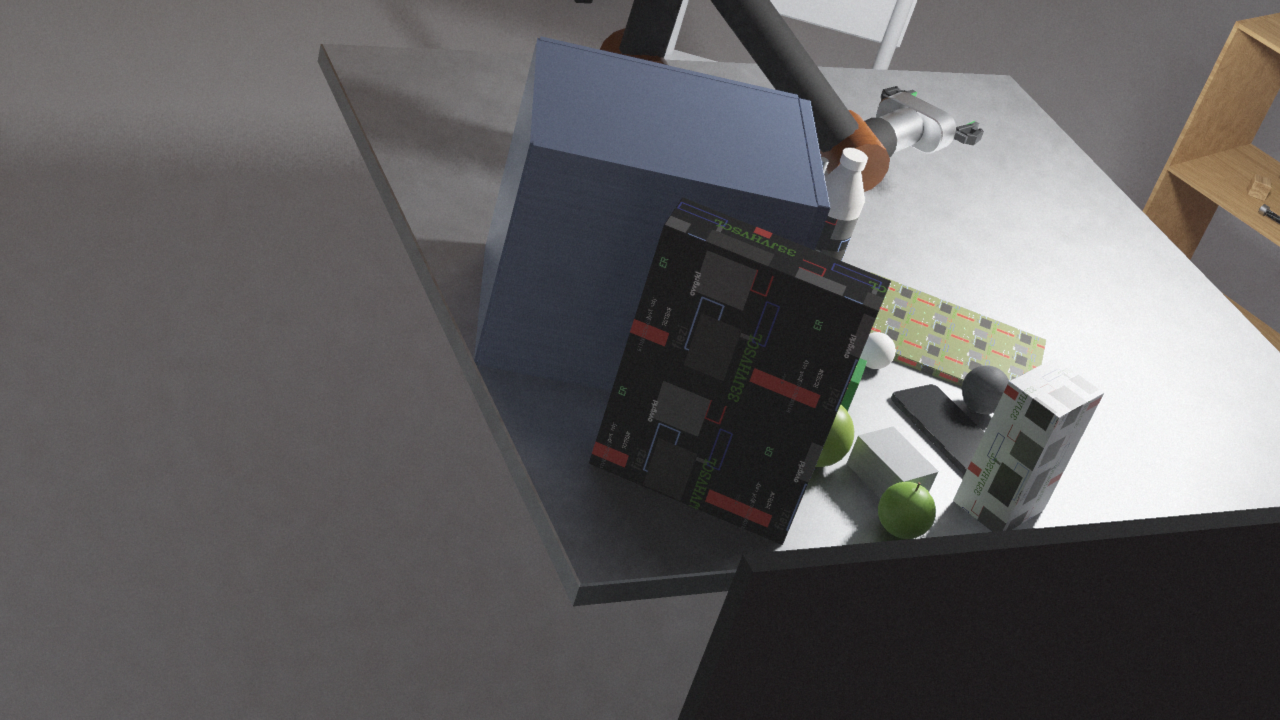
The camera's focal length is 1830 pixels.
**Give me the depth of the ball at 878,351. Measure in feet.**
roughly 6.9 ft

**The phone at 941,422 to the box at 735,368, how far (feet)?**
roughly 1.4 ft

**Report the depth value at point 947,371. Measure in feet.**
roughly 7.1 ft

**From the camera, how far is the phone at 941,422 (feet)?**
roughly 6.8 ft

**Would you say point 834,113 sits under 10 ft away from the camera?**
yes

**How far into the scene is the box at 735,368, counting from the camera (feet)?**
roughly 5.7 ft

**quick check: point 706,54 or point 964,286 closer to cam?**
point 964,286

